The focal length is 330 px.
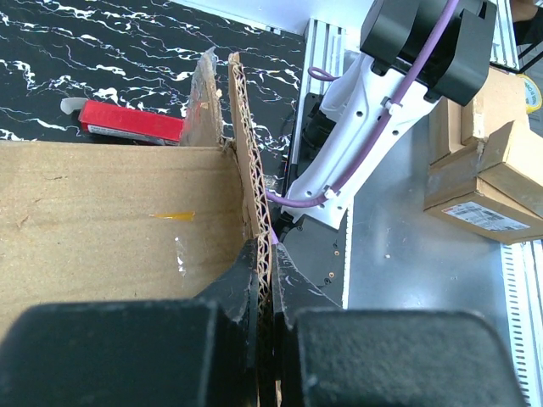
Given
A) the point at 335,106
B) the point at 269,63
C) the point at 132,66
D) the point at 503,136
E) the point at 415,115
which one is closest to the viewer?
the point at 415,115

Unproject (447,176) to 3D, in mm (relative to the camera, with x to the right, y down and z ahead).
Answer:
(334, -57, 629)

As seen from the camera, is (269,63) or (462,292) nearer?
(462,292)

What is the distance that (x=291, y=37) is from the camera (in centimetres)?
73.7

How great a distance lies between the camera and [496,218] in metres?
0.596

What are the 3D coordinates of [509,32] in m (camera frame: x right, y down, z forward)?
(0.642, -0.472, 0.888)

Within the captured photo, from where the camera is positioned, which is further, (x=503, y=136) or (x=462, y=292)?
(x=462, y=292)

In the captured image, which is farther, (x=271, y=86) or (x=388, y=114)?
(x=271, y=86)

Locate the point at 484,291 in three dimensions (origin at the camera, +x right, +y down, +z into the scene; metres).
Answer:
(0.412, 0.165, 0.639)

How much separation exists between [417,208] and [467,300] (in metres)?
0.198

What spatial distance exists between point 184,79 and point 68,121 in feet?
0.726

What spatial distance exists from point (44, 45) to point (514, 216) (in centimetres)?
89.6

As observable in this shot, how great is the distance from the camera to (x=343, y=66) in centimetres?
74.3

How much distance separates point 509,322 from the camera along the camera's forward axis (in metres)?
0.630

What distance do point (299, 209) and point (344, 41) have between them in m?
0.591

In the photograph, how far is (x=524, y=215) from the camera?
1.822 ft

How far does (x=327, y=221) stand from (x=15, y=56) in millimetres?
633

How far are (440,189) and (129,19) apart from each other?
0.702 meters

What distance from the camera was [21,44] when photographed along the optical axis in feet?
1.939

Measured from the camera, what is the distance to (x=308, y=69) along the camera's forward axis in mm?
702

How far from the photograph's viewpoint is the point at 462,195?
56.8cm

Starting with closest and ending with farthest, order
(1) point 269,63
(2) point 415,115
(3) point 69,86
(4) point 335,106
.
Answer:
1. (2) point 415,115
2. (4) point 335,106
3. (3) point 69,86
4. (1) point 269,63

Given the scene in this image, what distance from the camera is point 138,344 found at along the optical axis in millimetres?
36
